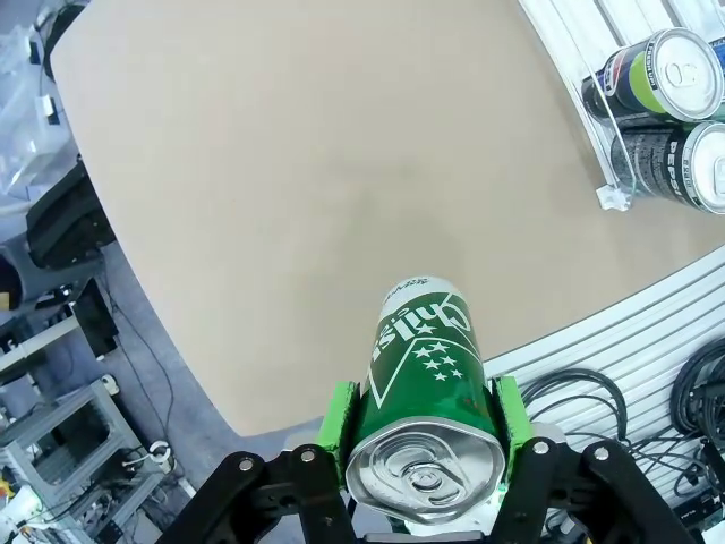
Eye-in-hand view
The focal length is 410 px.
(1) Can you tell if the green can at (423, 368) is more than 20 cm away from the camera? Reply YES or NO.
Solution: NO.
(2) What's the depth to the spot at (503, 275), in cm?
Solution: 36.1 cm.
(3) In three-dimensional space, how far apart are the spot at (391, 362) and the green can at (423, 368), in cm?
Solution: 1.5 cm.
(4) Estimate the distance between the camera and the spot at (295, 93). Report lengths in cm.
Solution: 34.8 cm.
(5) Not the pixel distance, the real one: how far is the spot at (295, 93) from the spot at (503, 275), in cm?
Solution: 25.4 cm.
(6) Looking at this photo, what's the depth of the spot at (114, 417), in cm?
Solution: 167.3 cm.
